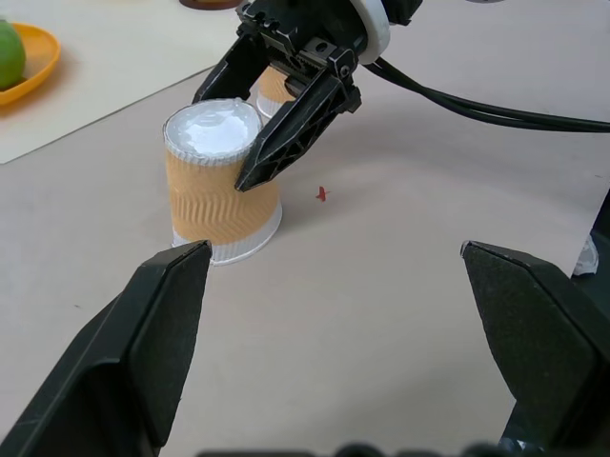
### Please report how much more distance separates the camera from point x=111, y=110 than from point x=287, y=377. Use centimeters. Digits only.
16.2

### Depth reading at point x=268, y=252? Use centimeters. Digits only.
25.3

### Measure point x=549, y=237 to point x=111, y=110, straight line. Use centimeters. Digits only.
39.0

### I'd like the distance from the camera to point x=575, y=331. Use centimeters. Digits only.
6.2

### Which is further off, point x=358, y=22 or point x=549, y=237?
point x=549, y=237

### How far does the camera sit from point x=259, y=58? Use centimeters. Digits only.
23.8

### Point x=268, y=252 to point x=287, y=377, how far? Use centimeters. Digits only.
8.4

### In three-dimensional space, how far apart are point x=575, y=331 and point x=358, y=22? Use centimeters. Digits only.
19.0

